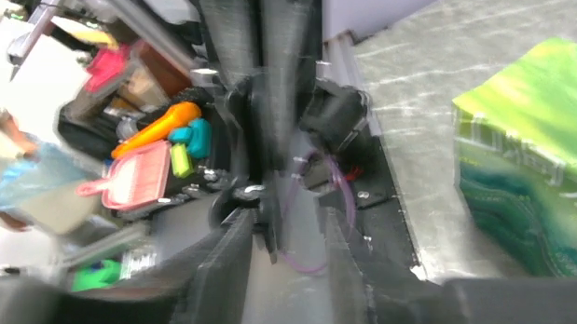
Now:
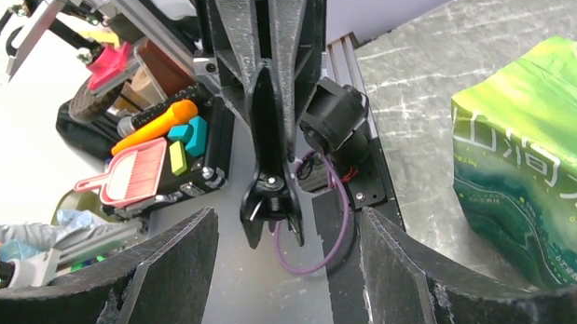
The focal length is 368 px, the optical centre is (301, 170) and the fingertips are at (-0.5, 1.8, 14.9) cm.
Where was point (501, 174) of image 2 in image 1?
[502, 174]
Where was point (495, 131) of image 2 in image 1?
[495, 133]
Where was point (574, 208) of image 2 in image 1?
[574, 206]
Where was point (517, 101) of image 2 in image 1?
[518, 103]
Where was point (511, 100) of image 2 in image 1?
[511, 101]
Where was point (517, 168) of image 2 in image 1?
[518, 168]
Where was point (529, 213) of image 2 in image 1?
[531, 211]
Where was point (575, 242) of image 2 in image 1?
[575, 239]
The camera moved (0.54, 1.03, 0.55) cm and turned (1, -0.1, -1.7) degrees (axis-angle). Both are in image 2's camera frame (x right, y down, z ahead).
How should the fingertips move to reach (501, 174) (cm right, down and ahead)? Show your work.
Same point in image 1: (502, 174)
Lens distortion: small, but there's too little parallax to triangulate reliably
Depth by eye ≈ 30.9 cm
Right of the camera = (x - centre x) × depth / focal length = (501 - 301) × 30.9 / 368 = 16.8 cm
Down from the camera = (y - centre y) × depth / focal length = (174 - 170) × 30.9 / 368 = 0.3 cm
Offset = (right, down, depth) - fingertips = (16.8, 0.3, 30.9) - (-0.5, 1.8, 14.9) = (17.3, -1.5, 16.0) cm
Is that point where the fingertips would close? no
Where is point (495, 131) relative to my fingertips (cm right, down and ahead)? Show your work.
Same point in image 1: (495, 133)
Lens distortion: small
Without the rotation = (495, 133) rotated by (-1, 0.1, 1.7) degrees = (496, 145)
Shift in y = 145 - 131 = 14 px
Pixels from centre = 145 - 170 = -25 px
Depth = (focal length × move down - pixels from centre × move ahead) / shift = (368 × 1.03 - (-25) × 0.55) / 14 = (379.04 - (-13.75)) / 14 = 392.79 / 14 = 28.1 cm
Right of the camera ≈ 15.0 cm
Down from the camera ≈ -3.0 cm
Offset = (right, down, depth) - fingertips = (15.0, -3.0, 28.1) - (-0.5, 1.8, 14.9) = (15.5, -4.8, 13.2) cm
Is that point where the fingertips would close? no
